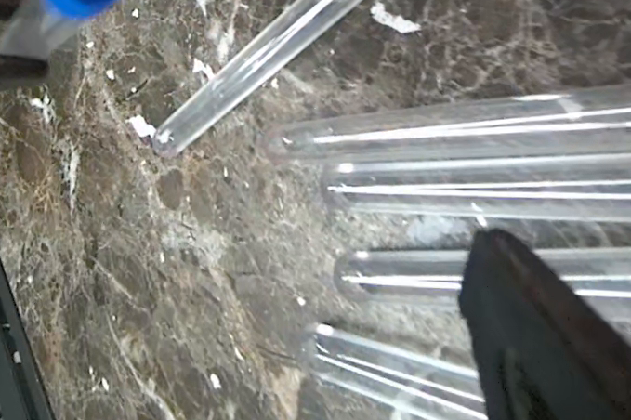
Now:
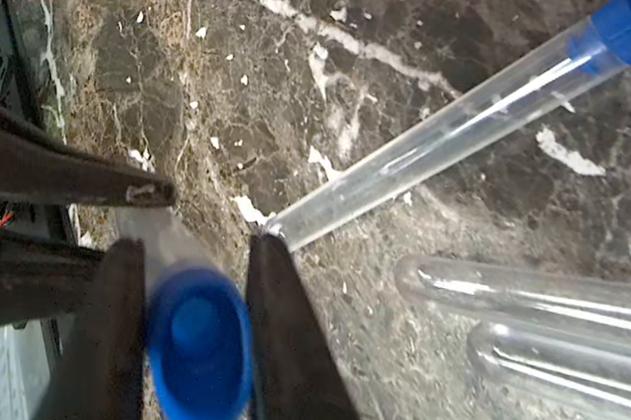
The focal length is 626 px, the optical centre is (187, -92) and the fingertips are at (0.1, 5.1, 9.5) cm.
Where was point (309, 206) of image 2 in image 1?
[191, 107]
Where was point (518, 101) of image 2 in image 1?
out of view
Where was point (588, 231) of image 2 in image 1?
[409, 76]
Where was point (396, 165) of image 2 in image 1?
[261, 56]
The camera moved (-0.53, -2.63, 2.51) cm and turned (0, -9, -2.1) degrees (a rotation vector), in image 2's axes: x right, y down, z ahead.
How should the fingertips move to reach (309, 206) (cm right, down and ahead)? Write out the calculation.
In image 1: (191, 107)
Lens distortion: small
With the camera's turn undone = (191, 107) rotated by (0, 9, 2.1) degrees = (283, 111)
Parallax in y = 111 - 206 = -95 px
Pixels from centre = 111 - (-92) = 203 px
Depth = (focal length * move down - pixels from centre * move ahead) / parallax = (626 * (-2.63) - 203 * 2.51) / (-95) = (-1646.38 - 509.53) / (-95) = -2155.91 / (-95) = 22.7 cm
Right of the camera: about 4.5 cm
Down from the camera: about 10.1 cm
Offset = (right, down, depth) - fingertips = (4.5, 10.1, 22.7) - (0.1, 5.1, 9.5) = (4.4, 5.0, 13.2) cm
Between the fingers? no
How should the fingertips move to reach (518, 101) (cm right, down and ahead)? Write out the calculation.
In image 1: out of view, so can't triangulate
Estimated depth: about 18.5 cm
Right of the camera: about 9.8 cm
Down from the camera: about 5.3 cm
Offset = (right, down, depth) - fingertips = (9.8, 5.3, 18.5) - (0.1, 5.1, 9.5) = (9.7, 0.2, 9.0) cm
Between the fingers? no
